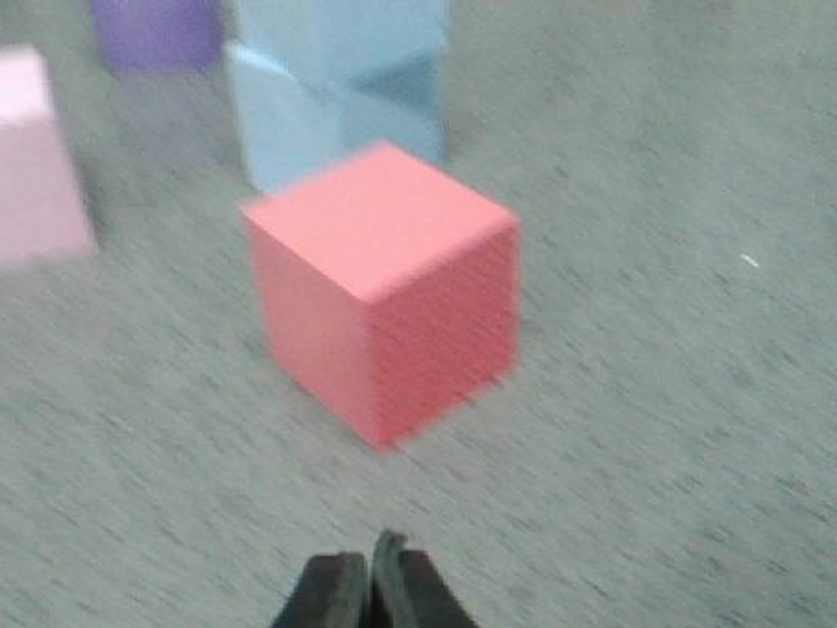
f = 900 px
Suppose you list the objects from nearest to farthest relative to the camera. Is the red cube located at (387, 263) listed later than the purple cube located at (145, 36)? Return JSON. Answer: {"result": "no"}
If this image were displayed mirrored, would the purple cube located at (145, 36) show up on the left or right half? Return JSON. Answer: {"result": "right"}
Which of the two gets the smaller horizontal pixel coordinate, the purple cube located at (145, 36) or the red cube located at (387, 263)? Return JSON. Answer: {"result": "the purple cube"}
